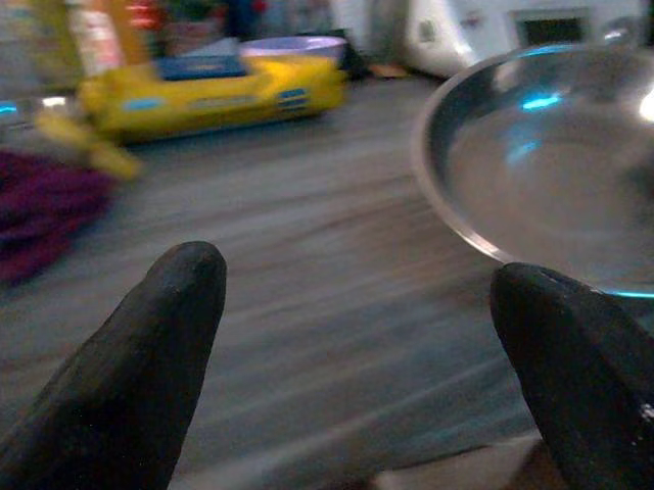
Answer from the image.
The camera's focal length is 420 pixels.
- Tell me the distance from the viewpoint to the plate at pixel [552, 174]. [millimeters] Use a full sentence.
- Measured from the camera, the plate at pixel [552, 174] is 218 millimeters away.
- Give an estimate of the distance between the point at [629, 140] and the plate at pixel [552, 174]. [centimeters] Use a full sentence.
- As the crow flies, the point at [629, 140] to the plate at pixel [552, 174] is 4.3 centimeters.
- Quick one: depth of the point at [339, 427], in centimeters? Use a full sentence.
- In this image, the depth of the point at [339, 427] is roughly 14.1 centimeters.
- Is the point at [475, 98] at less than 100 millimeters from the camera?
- no
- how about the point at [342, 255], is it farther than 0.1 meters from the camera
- yes
